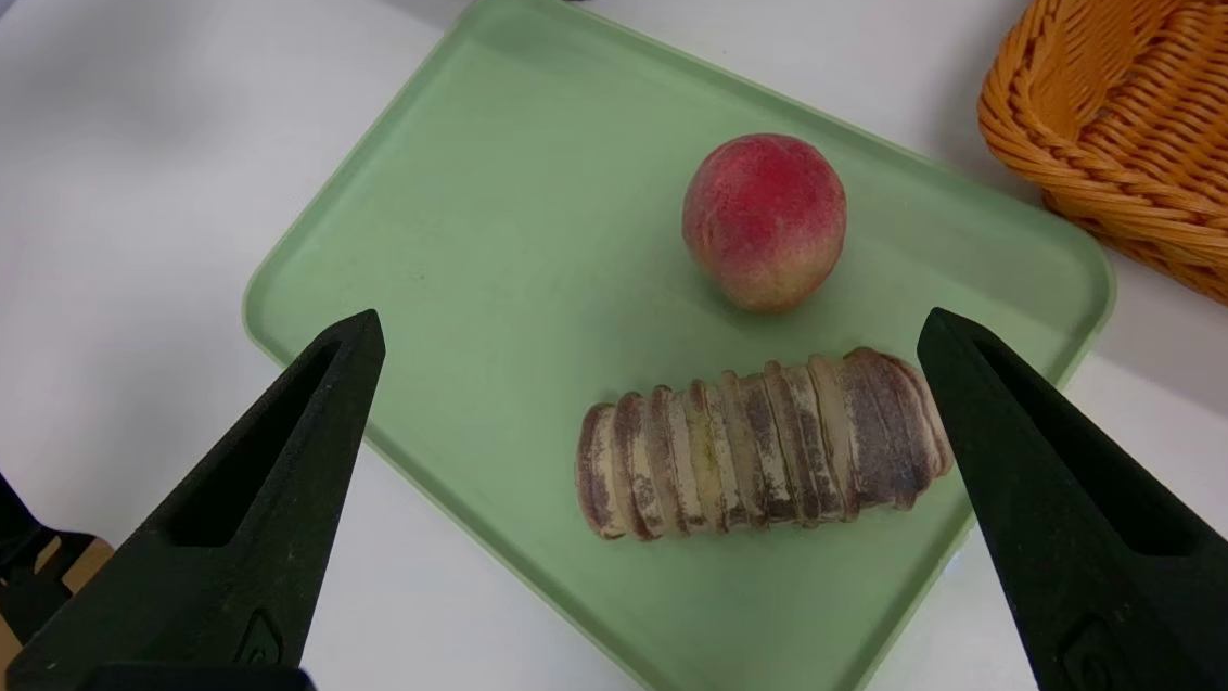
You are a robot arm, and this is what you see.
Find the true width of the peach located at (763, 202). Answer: It's about 6.5 centimetres across.
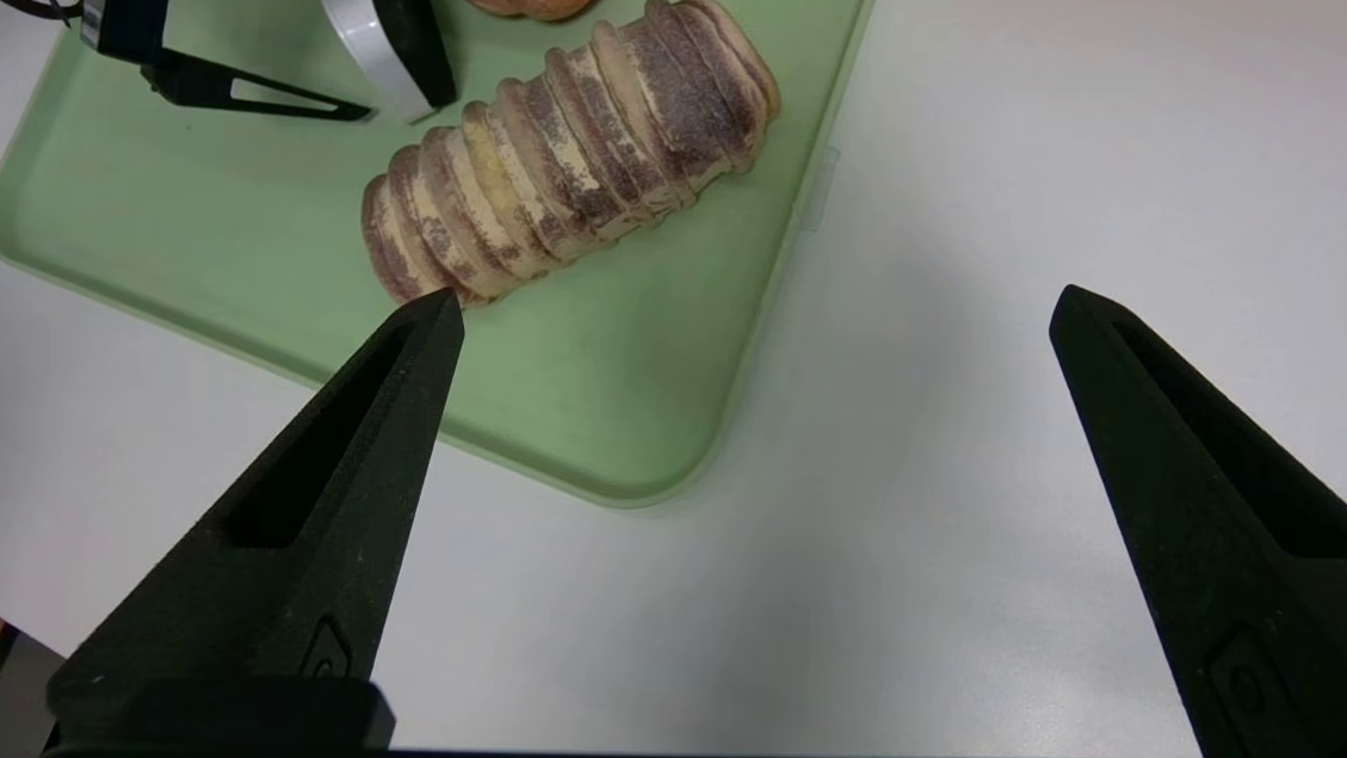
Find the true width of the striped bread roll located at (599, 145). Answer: It's about 6.3 centimetres across.
